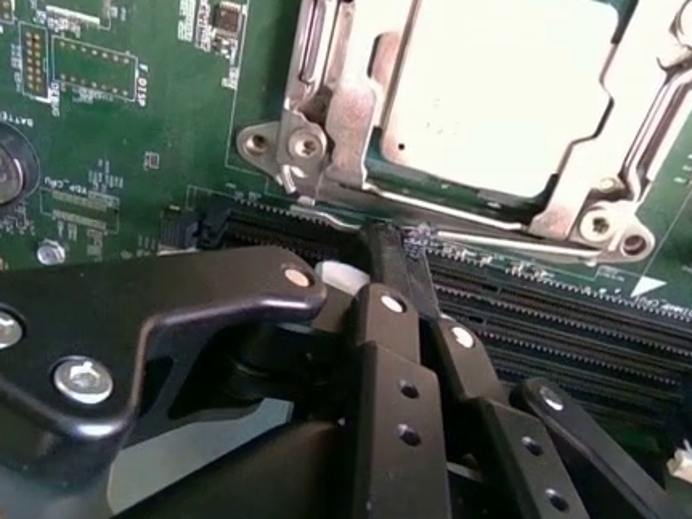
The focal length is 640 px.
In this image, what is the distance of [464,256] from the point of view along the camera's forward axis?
162 millimetres

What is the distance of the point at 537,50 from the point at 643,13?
0.79 inches

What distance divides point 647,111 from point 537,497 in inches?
3.56

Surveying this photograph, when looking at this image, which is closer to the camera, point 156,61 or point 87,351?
point 87,351

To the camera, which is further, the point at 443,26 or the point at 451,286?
the point at 451,286

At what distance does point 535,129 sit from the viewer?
0.450 feet

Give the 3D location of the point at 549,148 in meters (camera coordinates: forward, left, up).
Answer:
(0.139, -0.044, 0.024)

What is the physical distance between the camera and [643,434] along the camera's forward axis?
18.2cm

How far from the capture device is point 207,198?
6.42 inches

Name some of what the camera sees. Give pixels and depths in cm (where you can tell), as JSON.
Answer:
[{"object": "thin silvery wire lever", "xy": [533, 243]}, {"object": "thin silvery cpu cover", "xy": [336, 69], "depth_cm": 13.7}, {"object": "flat silvery-grey square cpu", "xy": [501, 69], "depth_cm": 13.2}]

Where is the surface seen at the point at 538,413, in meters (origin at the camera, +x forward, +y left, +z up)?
(0.108, -0.033, -0.026)

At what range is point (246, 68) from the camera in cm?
14.6

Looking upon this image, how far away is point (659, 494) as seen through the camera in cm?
9.9

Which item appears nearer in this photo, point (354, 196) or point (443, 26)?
point (443, 26)

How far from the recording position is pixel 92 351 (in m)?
0.07

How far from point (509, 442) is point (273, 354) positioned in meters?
0.04

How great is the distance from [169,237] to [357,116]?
0.05m

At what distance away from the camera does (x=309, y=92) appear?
14.1 centimetres
